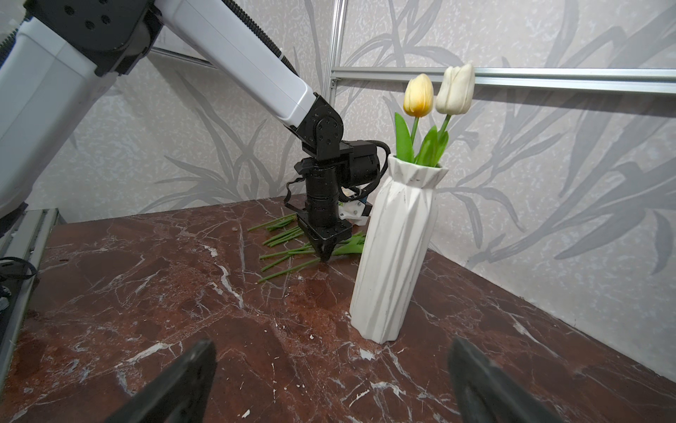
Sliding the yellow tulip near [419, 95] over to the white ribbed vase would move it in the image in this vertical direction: down.
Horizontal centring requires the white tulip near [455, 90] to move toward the left.
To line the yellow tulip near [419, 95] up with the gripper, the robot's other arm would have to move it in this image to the left.
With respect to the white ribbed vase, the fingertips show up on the left side of the frame.
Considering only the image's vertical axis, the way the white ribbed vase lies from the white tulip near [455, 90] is down.
